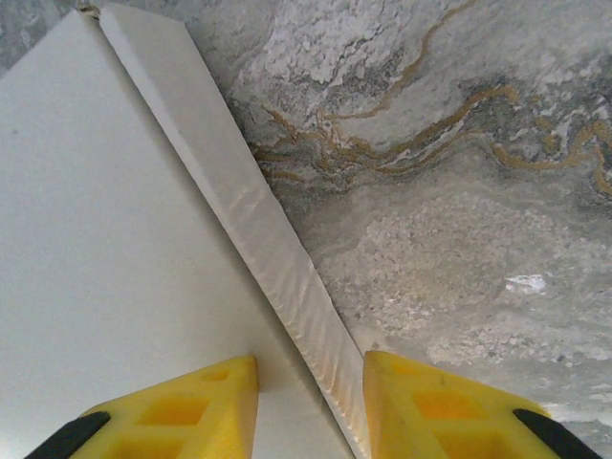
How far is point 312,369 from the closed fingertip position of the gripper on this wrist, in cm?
0.4

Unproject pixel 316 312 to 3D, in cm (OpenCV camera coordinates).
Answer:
(0.3, 2.1, 9.7)

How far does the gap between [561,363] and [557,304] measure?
0.064 ft

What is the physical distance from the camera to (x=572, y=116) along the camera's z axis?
7.9 centimetres

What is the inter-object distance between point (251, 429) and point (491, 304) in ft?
0.228

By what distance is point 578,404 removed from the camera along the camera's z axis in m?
0.105

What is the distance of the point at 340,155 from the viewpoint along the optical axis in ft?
0.316

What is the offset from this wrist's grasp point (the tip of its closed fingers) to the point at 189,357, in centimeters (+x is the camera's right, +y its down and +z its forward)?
(-3.1, -0.3, 0.1)

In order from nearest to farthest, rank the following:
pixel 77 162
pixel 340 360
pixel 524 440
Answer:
pixel 524 440
pixel 77 162
pixel 340 360

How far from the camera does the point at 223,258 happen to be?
0.260 feet

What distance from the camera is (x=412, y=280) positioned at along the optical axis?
0.105 meters

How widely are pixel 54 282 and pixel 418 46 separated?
0.106m

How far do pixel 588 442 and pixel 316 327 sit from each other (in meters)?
0.090

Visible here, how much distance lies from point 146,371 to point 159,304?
0.024 meters

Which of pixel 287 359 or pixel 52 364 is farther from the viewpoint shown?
pixel 52 364

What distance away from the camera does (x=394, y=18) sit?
0.081 m

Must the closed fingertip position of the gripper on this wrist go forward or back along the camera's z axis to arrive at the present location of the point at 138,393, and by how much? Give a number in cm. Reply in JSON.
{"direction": "back", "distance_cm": 2.2}

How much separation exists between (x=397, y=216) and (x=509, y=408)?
0.165ft

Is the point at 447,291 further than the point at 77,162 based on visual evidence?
Yes

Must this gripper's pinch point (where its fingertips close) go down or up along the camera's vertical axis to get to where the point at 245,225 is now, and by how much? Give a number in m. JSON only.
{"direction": "up", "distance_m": 0.036}

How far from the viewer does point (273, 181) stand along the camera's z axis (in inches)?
4.13

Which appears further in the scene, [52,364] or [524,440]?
[52,364]

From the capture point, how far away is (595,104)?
7.7cm

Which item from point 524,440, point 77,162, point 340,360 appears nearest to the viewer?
point 524,440

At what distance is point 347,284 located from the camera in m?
0.111

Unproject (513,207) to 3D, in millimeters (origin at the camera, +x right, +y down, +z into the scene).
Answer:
(50, -6, 89)

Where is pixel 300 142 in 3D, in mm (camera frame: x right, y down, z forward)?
(-2, -23, 98)
